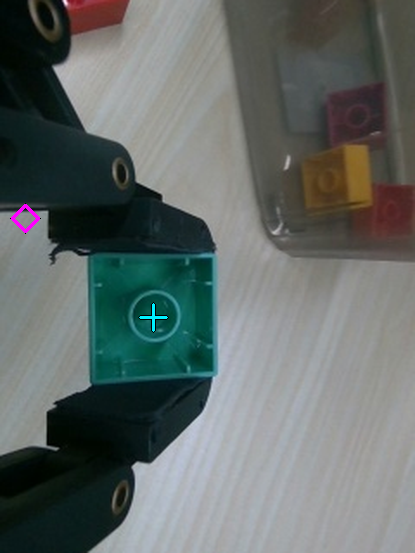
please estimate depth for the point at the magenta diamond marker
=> approx. 16.5 cm
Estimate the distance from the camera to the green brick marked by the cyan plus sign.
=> approx. 9.4 cm
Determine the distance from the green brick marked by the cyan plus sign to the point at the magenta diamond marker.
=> approx. 10.4 cm
